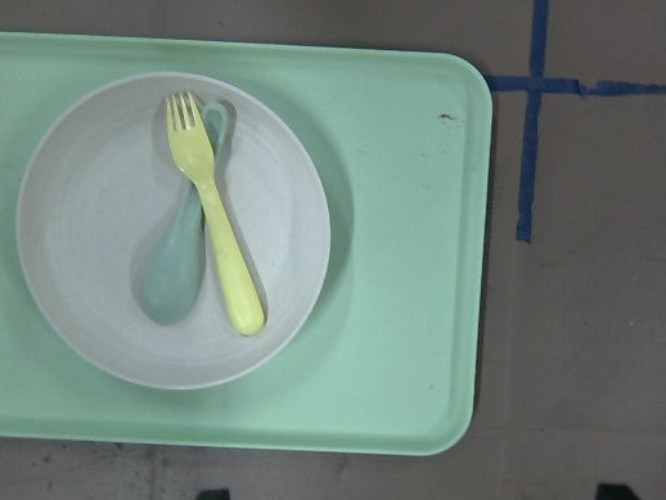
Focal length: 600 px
Tell me the width of the plate @ (x=103, y=187) in the real world.
=> 20.0 cm
depth from camera for the plate @ (x=103, y=187)
=> 39.9 cm
Need depth of the spoon @ (x=175, y=264) from the camera.
=> 40.4 cm
